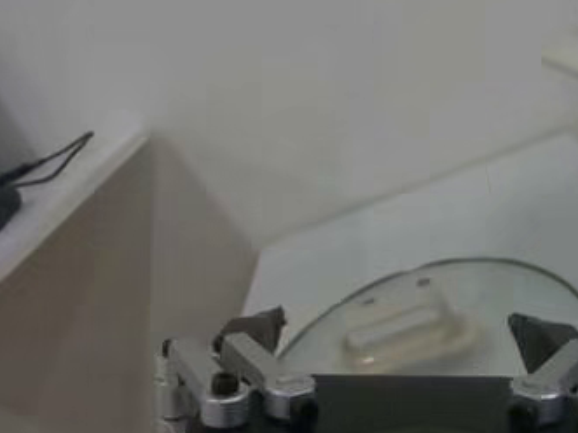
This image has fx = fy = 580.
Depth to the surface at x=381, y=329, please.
41.5 cm
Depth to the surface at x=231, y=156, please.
73.3 cm
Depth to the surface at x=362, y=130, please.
69.6 cm
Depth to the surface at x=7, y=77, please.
73.0 cm
